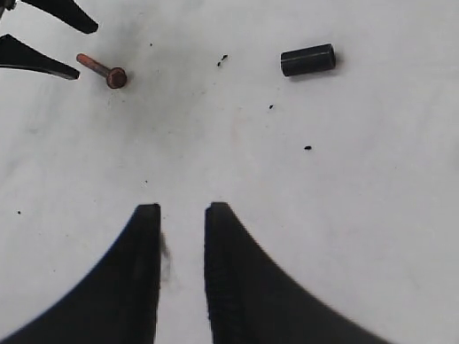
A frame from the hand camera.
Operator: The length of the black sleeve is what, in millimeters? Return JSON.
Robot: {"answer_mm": 37}
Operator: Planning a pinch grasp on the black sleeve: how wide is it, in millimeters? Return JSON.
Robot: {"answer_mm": 18}
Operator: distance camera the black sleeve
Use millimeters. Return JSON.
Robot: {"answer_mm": 303}
